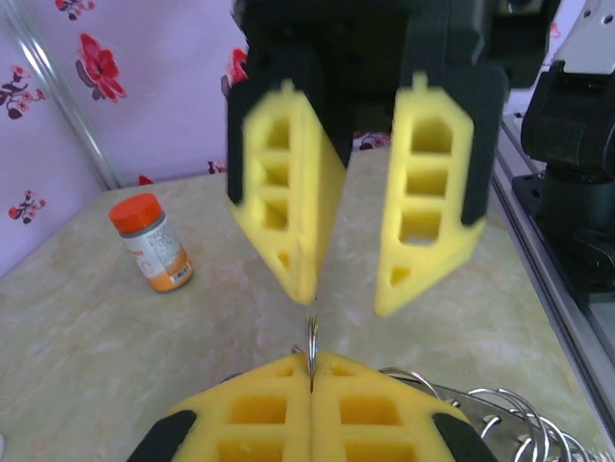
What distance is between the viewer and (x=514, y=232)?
39.4 centimetres

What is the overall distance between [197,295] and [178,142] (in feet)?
1.41

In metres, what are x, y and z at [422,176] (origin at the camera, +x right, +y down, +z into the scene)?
(0.031, -0.014, 0.101)

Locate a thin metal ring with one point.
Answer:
(310,339)

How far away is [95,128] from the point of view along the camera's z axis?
75.9cm

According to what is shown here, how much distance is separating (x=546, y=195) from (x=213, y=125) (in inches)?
22.44

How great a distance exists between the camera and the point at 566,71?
0.29 metres

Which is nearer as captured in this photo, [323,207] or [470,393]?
[323,207]

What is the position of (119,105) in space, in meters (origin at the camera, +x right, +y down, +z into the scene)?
(-0.363, -0.241, 0.723)

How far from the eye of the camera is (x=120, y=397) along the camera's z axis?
33.6 cm

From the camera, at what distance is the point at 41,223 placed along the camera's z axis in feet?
2.18

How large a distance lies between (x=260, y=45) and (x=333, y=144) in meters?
0.04

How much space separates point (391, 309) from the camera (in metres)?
0.11

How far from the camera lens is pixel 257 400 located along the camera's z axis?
0.236 feet

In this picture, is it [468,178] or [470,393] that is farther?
[470,393]

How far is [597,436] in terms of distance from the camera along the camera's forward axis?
22.7 cm

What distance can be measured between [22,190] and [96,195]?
15.5 centimetres

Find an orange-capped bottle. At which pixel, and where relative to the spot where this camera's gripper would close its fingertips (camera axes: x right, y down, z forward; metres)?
[151, 243], offset (-0.170, -0.016, 0.312)

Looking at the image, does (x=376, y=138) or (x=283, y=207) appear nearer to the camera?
(x=283, y=207)
